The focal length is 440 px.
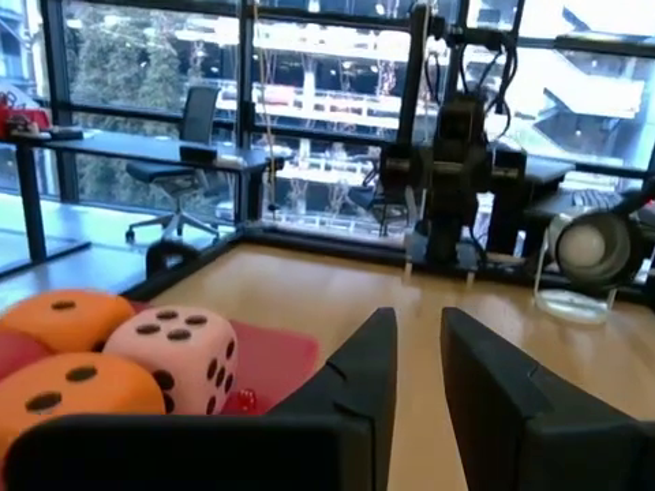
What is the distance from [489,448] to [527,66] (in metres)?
3.544

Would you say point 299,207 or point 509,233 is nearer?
point 509,233

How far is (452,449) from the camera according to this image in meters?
0.337

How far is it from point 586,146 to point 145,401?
11.701 feet

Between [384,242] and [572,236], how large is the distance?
394 millimetres

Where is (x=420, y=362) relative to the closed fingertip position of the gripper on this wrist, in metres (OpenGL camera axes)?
(0.082, -0.109, -0.371)

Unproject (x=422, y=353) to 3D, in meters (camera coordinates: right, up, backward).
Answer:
(0.109, -0.125, -0.498)

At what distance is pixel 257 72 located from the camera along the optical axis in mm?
3418

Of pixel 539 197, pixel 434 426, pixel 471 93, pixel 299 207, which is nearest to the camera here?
pixel 434 426

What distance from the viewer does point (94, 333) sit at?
13.40 inches

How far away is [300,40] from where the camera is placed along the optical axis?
10.690 ft

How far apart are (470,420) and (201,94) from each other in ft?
12.165

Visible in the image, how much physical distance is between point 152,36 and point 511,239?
11.007 feet

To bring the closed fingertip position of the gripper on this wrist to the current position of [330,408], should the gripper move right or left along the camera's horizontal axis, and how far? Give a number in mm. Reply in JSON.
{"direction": "left", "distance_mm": 21}

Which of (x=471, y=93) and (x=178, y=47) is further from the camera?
(x=178, y=47)

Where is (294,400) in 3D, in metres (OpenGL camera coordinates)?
(-0.005, -0.022, -0.064)

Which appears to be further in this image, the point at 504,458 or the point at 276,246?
the point at 276,246

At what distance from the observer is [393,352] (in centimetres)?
8.2

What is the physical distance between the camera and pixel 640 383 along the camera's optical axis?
1.572 ft

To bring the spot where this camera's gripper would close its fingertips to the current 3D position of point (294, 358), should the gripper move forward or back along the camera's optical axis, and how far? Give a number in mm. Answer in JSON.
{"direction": "forward", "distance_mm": 296}

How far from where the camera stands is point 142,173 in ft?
10.686

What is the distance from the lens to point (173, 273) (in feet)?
2.239

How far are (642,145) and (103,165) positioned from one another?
4167mm

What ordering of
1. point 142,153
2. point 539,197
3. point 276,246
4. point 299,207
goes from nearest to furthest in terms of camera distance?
point 276,246 < point 539,197 < point 142,153 < point 299,207

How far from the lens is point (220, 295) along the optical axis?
0.659 metres

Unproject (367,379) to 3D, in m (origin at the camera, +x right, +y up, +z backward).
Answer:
(0.006, -0.021, -0.069)

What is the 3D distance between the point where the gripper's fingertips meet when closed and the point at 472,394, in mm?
32
